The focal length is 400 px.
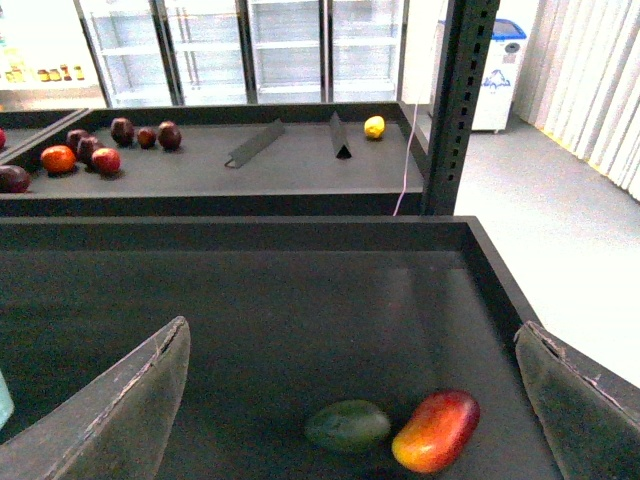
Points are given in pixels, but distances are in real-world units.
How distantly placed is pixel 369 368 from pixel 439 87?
49.5 cm

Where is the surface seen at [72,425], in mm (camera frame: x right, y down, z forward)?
(-40, 29, 64)

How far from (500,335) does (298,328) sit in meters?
0.32

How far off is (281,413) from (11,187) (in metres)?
0.99

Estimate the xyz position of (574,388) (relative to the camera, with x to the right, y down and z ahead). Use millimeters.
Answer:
(51, 29, 79)

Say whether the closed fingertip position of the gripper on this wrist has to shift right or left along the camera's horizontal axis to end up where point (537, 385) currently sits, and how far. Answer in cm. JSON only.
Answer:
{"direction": "right", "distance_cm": 4.2}

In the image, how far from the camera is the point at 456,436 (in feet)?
1.45

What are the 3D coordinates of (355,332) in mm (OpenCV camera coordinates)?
(56, 139, 632)

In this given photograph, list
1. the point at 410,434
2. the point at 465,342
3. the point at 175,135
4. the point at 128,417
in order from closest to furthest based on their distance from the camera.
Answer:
the point at 128,417 → the point at 410,434 → the point at 465,342 → the point at 175,135

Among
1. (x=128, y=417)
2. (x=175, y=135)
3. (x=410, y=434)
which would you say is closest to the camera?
(x=128, y=417)

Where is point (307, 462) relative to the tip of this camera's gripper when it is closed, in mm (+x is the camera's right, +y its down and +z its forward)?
(-23, 227, 353)

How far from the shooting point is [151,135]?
130.7 cm

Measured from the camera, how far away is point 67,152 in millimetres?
1172

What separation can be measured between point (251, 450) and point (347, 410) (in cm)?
12.3

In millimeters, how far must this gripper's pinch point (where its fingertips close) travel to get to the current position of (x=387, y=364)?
506

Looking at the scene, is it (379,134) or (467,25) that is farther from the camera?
(379,134)

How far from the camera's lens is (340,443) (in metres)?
0.45

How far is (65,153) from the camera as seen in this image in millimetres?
1167

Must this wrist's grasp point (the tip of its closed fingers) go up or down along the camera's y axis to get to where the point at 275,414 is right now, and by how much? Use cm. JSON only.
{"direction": "down", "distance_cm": 19.4}

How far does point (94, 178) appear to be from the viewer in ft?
3.67

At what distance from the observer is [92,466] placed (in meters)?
0.06

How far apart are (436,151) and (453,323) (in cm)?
33.0

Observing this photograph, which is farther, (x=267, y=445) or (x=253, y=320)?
(x=253, y=320)

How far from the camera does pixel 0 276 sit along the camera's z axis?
0.76 meters

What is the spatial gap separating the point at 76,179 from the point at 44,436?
1263mm

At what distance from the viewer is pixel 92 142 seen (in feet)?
3.92

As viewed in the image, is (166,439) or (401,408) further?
(401,408)
